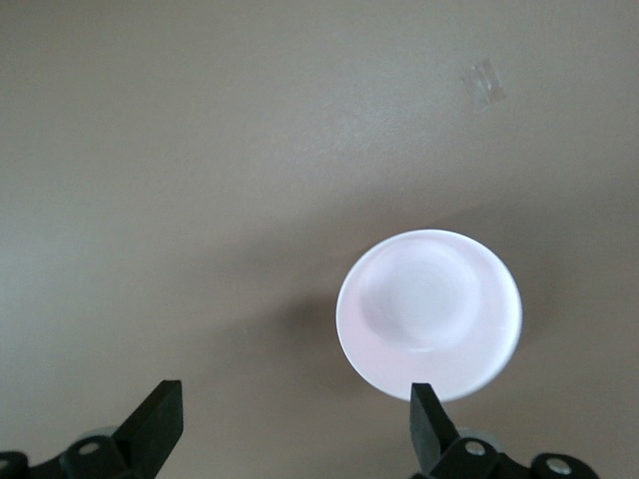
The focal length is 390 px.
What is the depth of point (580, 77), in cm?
26.5
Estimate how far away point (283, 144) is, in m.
0.289
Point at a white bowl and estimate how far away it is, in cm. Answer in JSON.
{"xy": [429, 303], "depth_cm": 30.0}
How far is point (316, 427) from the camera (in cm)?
32.9
